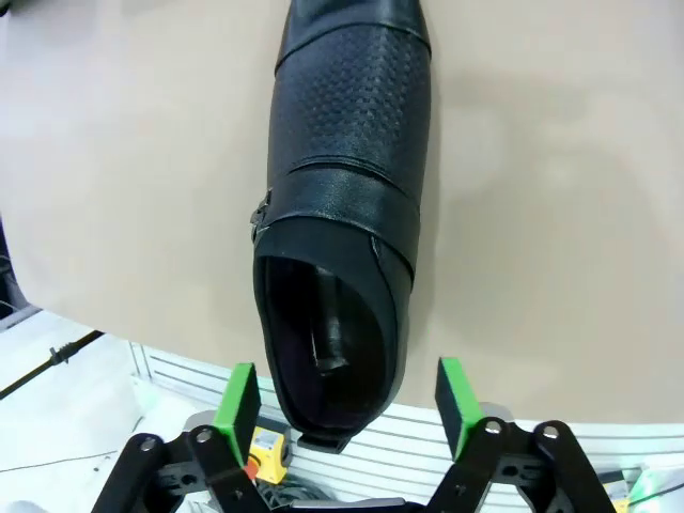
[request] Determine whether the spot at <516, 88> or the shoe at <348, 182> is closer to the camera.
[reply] The shoe at <348, 182>
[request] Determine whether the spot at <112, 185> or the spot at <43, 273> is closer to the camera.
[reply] The spot at <112, 185>
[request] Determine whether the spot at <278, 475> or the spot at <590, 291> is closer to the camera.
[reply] The spot at <590, 291>
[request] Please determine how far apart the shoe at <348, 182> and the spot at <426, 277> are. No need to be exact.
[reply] 10 cm
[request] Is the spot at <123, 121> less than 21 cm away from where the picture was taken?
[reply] No
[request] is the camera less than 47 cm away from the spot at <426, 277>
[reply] Yes
